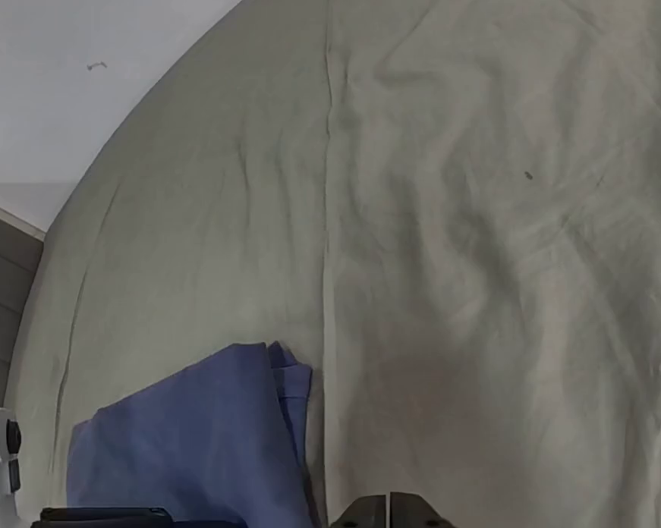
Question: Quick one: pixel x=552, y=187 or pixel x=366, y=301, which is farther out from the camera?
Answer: Pixel x=366, y=301.

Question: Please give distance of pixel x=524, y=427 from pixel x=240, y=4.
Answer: Approx. 1.058 m.

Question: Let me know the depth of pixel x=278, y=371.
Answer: Approx. 0.239 m.

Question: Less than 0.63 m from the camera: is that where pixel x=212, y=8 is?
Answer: No.

